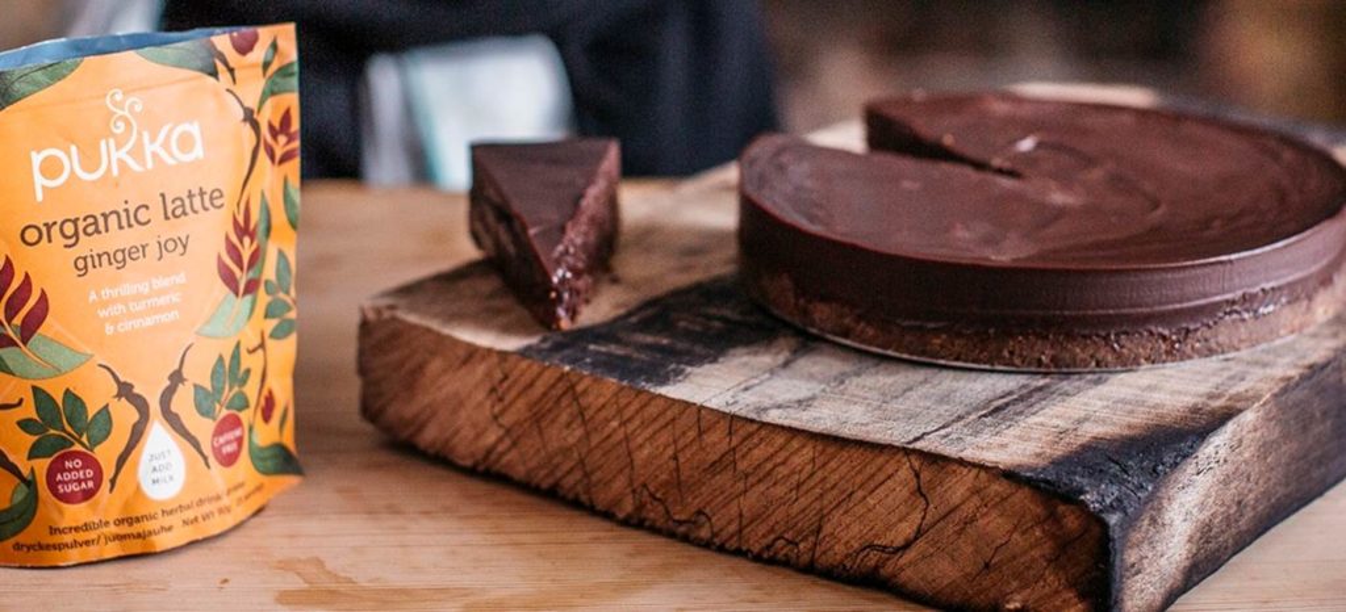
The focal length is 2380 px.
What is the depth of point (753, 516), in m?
0.785
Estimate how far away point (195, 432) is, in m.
0.776
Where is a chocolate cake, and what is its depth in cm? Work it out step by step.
Location: (547, 219)
Edges: (542, 143), (556, 328)
Apparent span = √((556 − 542)² + (328 − 143)²) = 186 px
Physical span ≈ 7.0 cm
Depth = focal length × physical span ÷ apparent span = 2380 × 7.0 ÷ 186 = 89.6 cm
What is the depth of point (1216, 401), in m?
0.792
